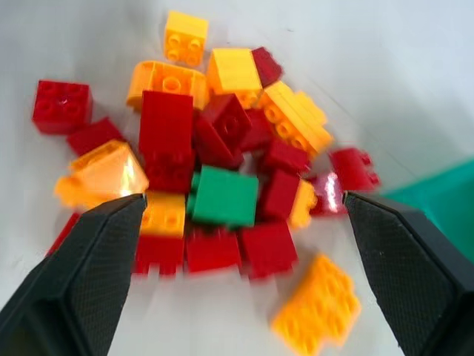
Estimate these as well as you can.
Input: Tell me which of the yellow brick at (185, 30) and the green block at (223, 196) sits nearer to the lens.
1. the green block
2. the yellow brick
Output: 1. the green block
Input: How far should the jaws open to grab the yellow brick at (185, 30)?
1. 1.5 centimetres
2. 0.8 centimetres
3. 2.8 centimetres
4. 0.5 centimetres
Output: 3. 2.8 centimetres
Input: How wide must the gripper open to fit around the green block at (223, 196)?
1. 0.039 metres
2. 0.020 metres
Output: 1. 0.039 metres
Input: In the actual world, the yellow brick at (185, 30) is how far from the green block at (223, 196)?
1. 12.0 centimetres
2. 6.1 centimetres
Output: 1. 12.0 centimetres
